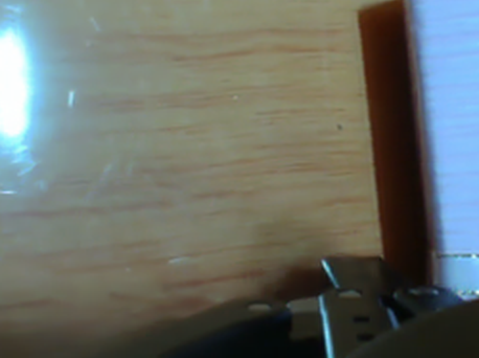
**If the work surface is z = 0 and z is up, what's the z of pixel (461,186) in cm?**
About 3.3 cm

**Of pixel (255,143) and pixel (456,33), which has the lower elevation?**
Pixel (255,143)

